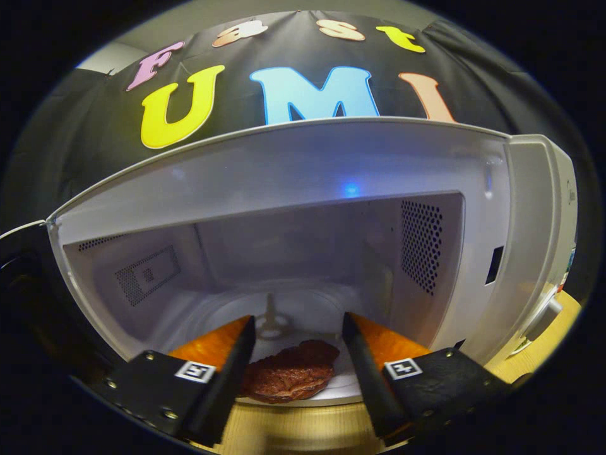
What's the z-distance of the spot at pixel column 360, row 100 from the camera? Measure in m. About 0.43m.
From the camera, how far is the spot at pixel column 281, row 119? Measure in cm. 44cm or so.
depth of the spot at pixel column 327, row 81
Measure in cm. Depth: 42cm.
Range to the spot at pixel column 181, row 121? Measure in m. Close to 0.43m.
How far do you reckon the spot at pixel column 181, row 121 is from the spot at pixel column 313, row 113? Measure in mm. 367mm
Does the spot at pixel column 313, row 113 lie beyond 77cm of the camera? nope
